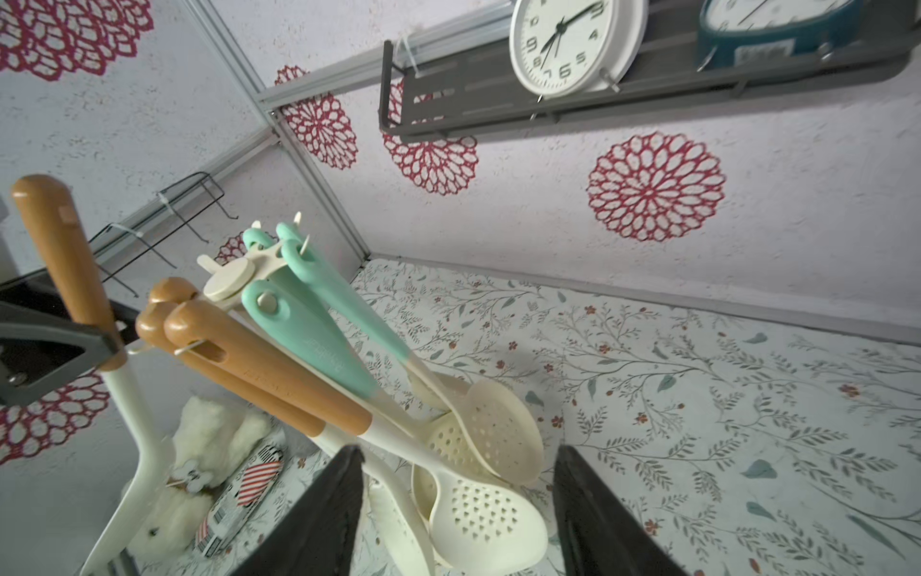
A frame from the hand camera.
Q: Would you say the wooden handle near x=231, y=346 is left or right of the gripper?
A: Hmm, left.
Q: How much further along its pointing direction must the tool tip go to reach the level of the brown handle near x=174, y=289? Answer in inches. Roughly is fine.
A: 4 inches from the fingertips.
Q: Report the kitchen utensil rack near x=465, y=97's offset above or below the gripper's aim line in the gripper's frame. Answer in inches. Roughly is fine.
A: Move the gripper 4 inches up.
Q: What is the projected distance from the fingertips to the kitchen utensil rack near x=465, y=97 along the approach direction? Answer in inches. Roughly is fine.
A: 16 inches from the fingertips.
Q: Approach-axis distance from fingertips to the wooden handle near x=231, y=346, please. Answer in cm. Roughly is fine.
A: 6 centimetres ahead.
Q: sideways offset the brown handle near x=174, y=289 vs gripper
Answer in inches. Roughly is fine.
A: Something like 6 inches to the left.
